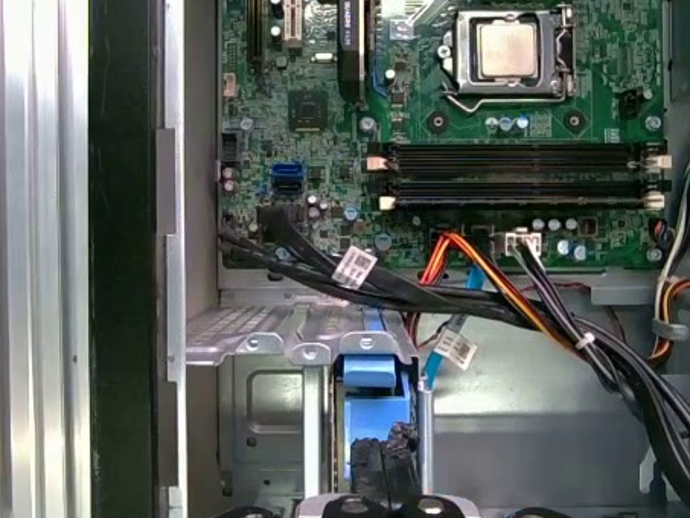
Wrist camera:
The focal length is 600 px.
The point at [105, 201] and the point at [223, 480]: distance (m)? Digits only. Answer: 0.223
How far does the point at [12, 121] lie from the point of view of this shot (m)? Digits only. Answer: 0.347
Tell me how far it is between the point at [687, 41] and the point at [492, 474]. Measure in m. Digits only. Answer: 0.265
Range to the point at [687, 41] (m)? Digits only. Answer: 0.319
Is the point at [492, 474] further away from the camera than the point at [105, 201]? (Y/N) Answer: Y
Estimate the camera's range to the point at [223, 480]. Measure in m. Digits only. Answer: 0.347
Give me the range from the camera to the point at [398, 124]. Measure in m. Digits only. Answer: 0.328
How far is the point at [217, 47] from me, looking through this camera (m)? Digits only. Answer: 0.334
